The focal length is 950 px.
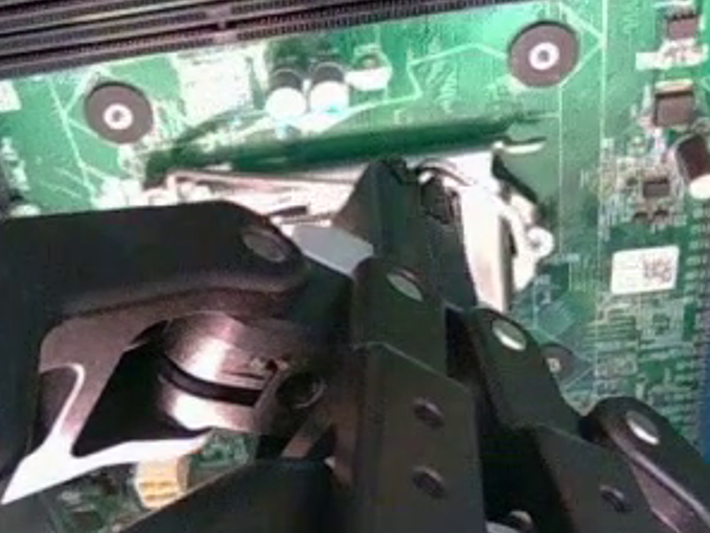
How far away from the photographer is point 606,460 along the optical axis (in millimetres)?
101

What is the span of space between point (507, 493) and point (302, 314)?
0.031 metres

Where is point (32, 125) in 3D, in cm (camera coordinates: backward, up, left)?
(-17.0, 2.6, 5.9)

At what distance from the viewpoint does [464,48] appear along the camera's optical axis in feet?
0.534

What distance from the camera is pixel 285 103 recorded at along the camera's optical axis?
15.9 cm

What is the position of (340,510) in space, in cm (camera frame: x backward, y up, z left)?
(-7.9, -2.0, 0.1)

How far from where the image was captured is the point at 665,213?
18.5 cm

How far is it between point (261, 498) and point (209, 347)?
0.031 meters

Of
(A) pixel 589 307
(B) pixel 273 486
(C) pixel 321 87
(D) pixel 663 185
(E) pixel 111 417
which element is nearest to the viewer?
(B) pixel 273 486

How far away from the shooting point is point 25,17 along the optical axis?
152 mm

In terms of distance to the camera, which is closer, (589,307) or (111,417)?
(111,417)

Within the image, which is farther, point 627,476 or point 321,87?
point 321,87

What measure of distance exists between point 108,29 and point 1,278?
79 mm

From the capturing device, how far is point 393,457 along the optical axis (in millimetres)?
82

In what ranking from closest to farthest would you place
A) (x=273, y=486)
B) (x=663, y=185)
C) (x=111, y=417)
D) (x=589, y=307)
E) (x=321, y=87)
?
(x=273, y=486) < (x=111, y=417) < (x=321, y=87) < (x=663, y=185) < (x=589, y=307)

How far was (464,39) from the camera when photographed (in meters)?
0.162

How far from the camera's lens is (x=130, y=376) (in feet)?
0.364

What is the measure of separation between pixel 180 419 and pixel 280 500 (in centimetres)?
3.2

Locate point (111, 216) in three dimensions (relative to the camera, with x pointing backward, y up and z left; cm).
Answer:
(-10.2, 0.5, 2.6)

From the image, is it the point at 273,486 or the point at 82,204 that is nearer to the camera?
the point at 273,486

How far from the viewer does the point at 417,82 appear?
0.546 feet

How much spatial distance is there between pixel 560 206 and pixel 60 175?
9.5 cm

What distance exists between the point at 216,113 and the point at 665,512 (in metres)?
0.102
